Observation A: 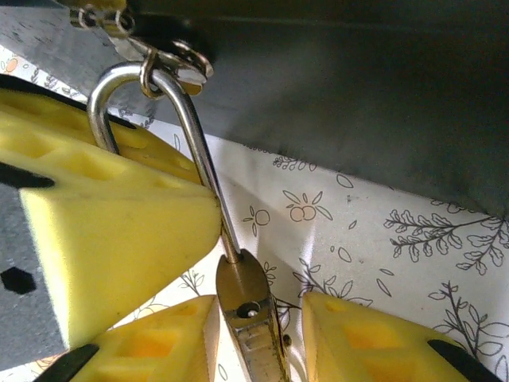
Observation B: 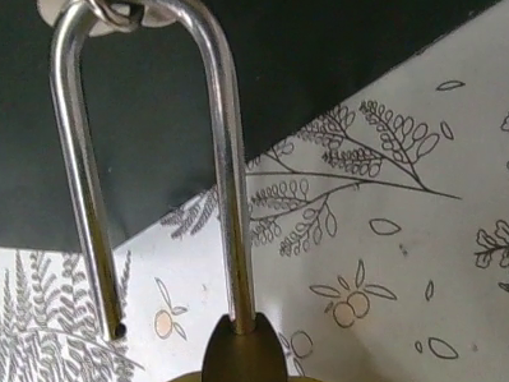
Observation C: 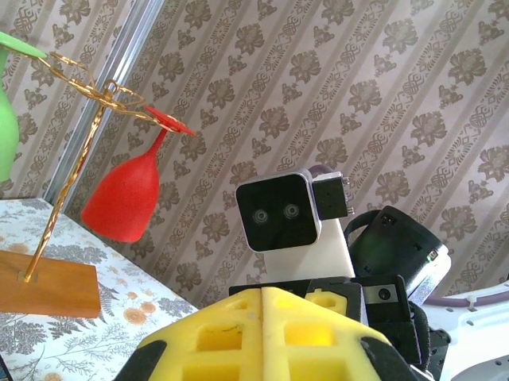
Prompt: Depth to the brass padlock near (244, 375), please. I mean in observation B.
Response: Roughly 7.7cm from the viewpoint.

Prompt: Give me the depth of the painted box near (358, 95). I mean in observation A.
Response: The painted box near (358, 95) sits about 5.6cm away.

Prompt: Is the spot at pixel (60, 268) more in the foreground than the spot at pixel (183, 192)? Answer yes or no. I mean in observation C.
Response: Yes

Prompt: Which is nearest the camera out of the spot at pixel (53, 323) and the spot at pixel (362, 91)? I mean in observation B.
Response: I'd say the spot at pixel (362, 91).

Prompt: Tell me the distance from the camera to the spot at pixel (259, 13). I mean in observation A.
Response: Looks like 4.6cm.

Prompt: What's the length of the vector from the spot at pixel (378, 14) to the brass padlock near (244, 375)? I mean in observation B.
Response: That's roughly 6.2cm.

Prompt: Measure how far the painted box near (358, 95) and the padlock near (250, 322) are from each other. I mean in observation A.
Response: It comes to 5.6cm.

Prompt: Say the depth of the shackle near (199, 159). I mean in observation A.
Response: I'd say 7.2cm.

